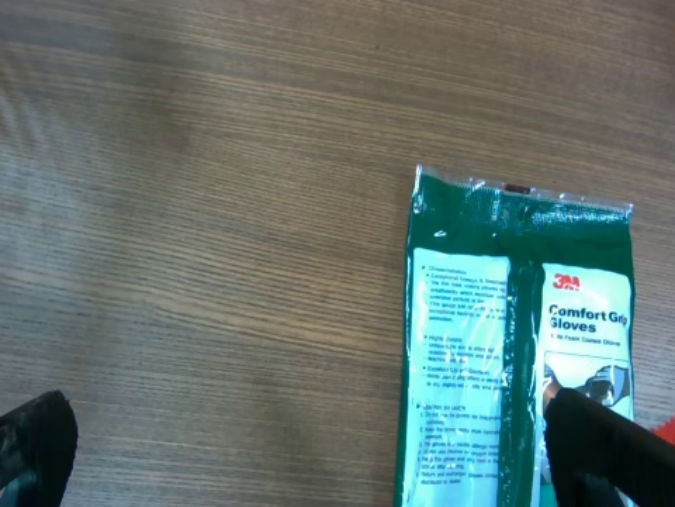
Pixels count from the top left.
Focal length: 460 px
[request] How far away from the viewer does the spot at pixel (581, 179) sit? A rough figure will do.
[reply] 27 centimetres, roughly.
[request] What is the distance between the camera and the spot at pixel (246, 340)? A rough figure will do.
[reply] It's about 23 centimetres away.
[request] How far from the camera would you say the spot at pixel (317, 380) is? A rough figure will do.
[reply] About 23 centimetres from the camera.
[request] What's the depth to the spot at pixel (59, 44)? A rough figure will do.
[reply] It's about 23 centimetres away.
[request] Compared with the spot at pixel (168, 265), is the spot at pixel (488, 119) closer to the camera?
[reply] No.
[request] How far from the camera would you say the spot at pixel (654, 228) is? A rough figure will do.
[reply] Maybe 28 centimetres.
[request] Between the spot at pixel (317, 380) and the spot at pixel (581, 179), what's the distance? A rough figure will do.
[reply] They're about 19 centimetres apart.
